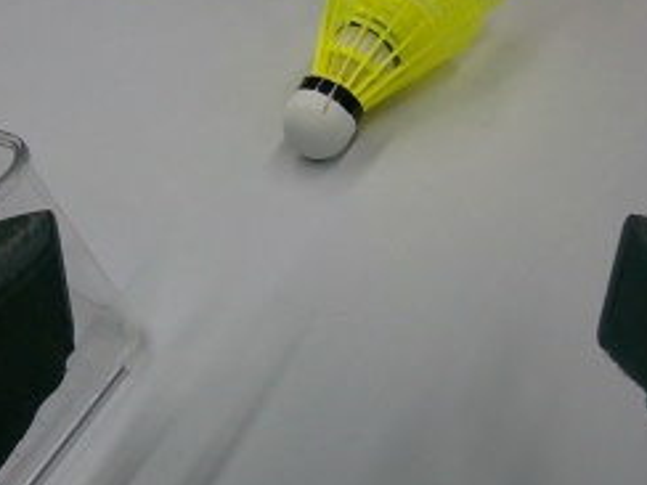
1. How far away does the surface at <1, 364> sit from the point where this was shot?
around 72 millimetres
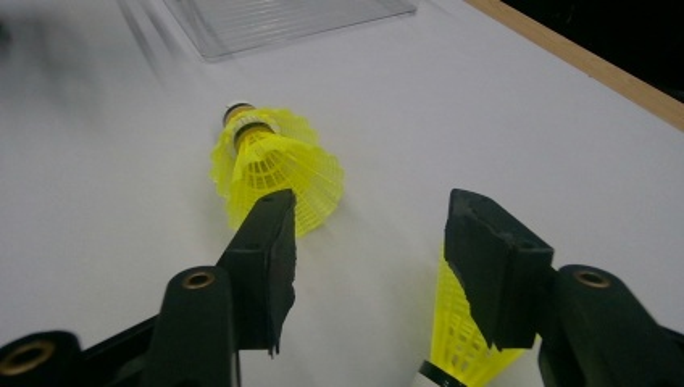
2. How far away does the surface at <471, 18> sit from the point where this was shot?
around 410 millimetres
